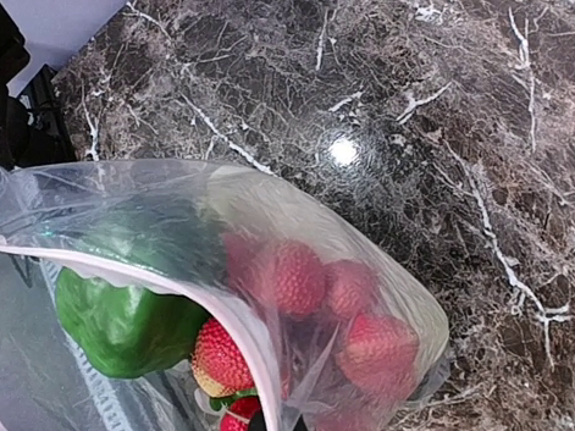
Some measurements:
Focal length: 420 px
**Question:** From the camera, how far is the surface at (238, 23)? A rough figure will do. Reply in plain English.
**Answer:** Its depth is about 495 mm.

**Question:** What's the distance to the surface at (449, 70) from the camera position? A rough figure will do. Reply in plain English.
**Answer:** Looks like 387 mm.

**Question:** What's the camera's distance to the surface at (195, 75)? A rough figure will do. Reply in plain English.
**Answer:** It's about 497 mm away.

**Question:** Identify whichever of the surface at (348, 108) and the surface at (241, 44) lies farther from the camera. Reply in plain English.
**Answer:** That's the surface at (241, 44).

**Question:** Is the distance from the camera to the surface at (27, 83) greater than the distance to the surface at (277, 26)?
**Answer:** yes

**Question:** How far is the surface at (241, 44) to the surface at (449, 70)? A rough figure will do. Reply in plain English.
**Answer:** Close to 251 mm.

